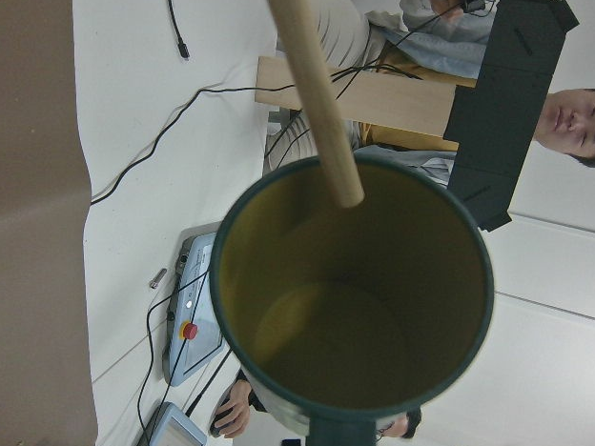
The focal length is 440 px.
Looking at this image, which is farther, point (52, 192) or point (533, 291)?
point (533, 291)

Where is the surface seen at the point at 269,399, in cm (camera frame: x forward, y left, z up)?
(13.4, 0.8, -5.3)

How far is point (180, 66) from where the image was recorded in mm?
663

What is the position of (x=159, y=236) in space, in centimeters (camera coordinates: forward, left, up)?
(72.7, 22.6, -2.3)

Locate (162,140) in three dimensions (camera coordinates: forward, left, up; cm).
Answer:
(66.9, 20.3, 12.4)

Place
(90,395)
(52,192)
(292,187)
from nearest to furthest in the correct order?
(292,187), (52,192), (90,395)

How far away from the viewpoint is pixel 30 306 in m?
0.366

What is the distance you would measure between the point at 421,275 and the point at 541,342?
97.88 inches

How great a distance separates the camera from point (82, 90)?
0.498 m

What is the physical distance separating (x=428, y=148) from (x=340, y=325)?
1.261 metres

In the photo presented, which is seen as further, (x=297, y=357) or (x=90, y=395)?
(x=90, y=395)

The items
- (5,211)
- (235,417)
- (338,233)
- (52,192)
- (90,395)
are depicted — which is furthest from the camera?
(235,417)

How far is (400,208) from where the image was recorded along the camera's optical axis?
0.525ft

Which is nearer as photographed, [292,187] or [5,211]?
[292,187]

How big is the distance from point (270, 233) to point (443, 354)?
0.074 meters

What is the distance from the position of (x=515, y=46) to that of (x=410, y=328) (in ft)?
2.475

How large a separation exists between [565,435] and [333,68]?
2501 millimetres

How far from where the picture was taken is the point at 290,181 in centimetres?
14.9

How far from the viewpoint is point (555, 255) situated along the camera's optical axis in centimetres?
209.9

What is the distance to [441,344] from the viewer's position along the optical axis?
0.156m

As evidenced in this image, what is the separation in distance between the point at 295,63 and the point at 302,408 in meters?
0.091

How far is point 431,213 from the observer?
0.499 feet

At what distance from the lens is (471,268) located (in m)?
0.142
